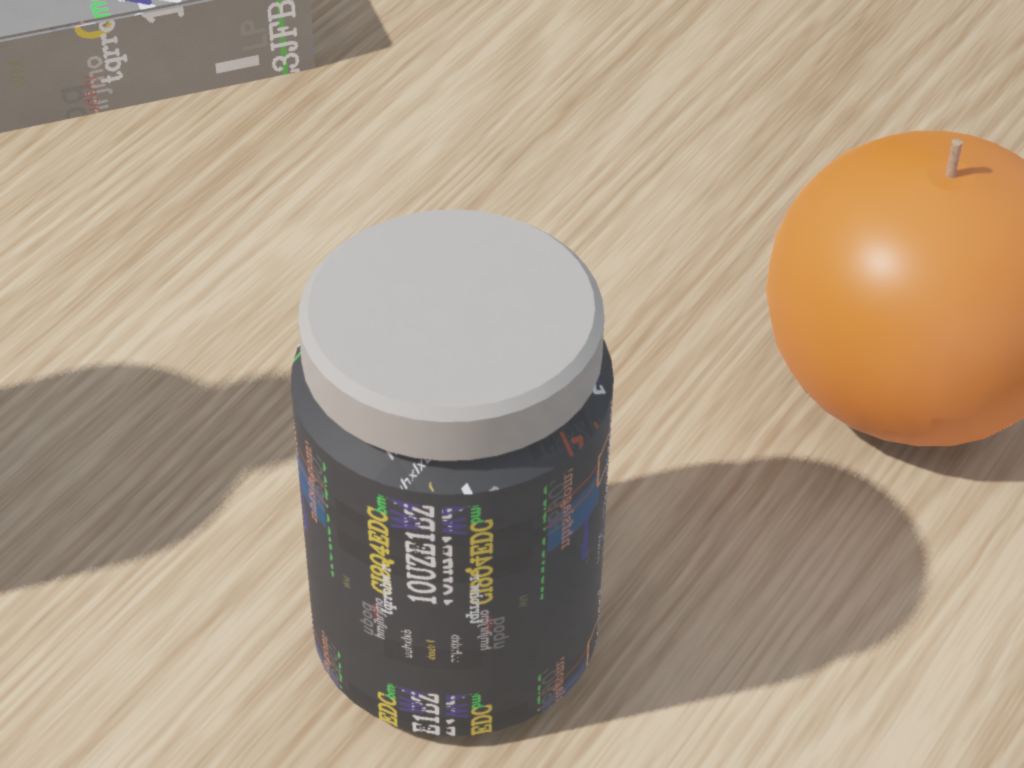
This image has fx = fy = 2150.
Prompt: For this photo, is point (331,298) or point (214,51) closer to the camera?
Response: Point (331,298).

Prompt: For this photo, is point (402,474) or point (781,362) closer to the camera?
Response: Point (402,474).

Prompt: For this photo, is point (574,713) or the jar @ (453,468) closer to the camera?
Response: The jar @ (453,468).

